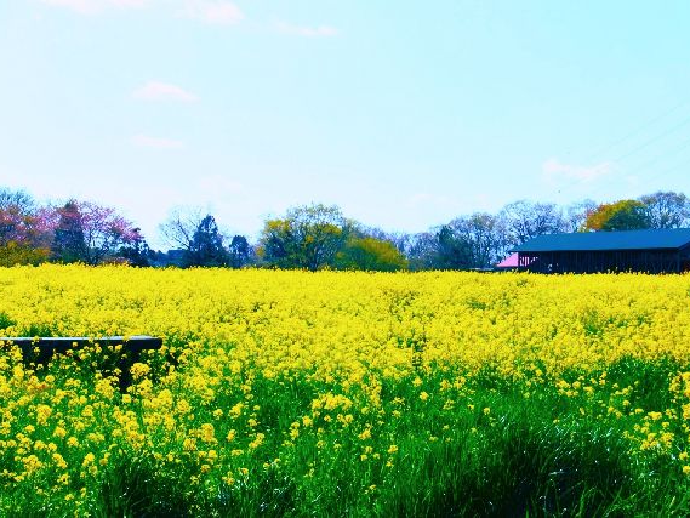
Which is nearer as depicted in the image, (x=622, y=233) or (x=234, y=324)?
(x=234, y=324)

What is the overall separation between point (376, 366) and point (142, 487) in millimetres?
5523

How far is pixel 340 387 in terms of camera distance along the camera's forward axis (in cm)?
897

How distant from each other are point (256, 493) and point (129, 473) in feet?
2.87

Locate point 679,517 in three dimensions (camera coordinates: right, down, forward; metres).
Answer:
(2.28, 1.76, 4.76)

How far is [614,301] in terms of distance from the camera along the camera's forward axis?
61.6 feet

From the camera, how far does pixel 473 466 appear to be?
5.00m

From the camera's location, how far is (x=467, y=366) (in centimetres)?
1029

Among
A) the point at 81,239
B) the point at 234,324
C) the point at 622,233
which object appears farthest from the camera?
the point at 81,239

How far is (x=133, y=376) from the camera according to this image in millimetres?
9218

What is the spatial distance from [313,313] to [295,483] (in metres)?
10.7

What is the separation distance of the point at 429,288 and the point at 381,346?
10829 millimetres

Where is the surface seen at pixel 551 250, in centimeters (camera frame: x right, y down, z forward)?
(1601, -66, 5431)

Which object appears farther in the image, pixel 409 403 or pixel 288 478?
pixel 409 403

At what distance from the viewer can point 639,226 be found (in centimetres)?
7741

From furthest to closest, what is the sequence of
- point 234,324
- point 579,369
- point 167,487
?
point 234,324, point 579,369, point 167,487

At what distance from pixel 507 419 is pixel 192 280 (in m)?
18.0

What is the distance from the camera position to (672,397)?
9.28m

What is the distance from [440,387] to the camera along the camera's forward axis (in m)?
9.18

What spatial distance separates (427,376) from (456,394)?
93cm

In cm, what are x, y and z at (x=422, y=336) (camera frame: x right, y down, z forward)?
(151, 151, 1366)

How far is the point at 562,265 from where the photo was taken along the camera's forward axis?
5435 centimetres

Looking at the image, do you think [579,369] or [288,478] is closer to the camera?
[288,478]
